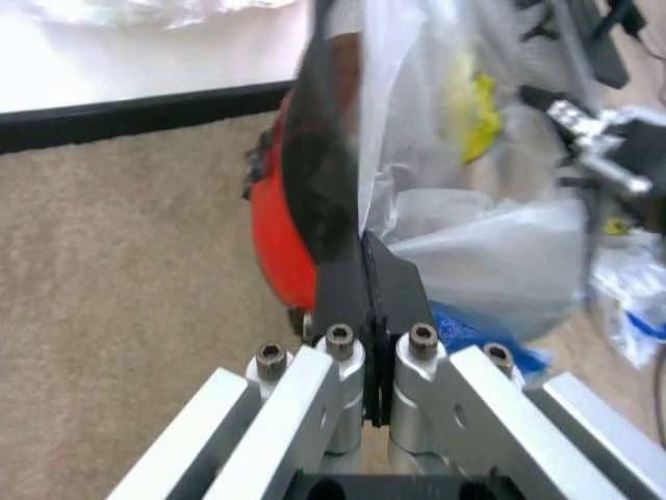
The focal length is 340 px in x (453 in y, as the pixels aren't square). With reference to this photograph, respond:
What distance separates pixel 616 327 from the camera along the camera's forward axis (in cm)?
69.9

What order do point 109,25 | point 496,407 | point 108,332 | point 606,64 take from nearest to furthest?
point 496,407 → point 109,25 → point 108,332 → point 606,64

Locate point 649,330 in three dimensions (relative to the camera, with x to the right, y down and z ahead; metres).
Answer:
(0.616, 0.115, 0.650)

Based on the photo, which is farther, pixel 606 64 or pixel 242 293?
pixel 606 64

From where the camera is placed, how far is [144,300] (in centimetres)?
44.8

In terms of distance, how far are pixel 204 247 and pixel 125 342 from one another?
13.9 centimetres

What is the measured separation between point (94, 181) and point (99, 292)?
0.128 m

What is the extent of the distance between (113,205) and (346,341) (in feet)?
1.642

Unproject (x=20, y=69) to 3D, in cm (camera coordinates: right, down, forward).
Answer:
(-35.8, -15.7, 38.7)

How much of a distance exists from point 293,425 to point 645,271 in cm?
85.7

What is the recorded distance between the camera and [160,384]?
1.381ft

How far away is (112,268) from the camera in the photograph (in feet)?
1.469

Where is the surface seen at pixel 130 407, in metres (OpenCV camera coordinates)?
(-0.241, 0.141, 0.402)

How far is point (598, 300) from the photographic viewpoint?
712 mm

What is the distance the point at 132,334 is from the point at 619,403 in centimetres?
89.2

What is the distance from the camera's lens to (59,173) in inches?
18.25

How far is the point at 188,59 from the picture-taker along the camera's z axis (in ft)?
1.552

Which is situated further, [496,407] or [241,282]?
[241,282]

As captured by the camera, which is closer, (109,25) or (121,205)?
(109,25)

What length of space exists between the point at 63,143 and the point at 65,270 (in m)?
0.146

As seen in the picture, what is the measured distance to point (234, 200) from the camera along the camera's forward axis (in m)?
0.545

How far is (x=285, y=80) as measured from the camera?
1.941 ft

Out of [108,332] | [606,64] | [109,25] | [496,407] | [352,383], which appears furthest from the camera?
[606,64]
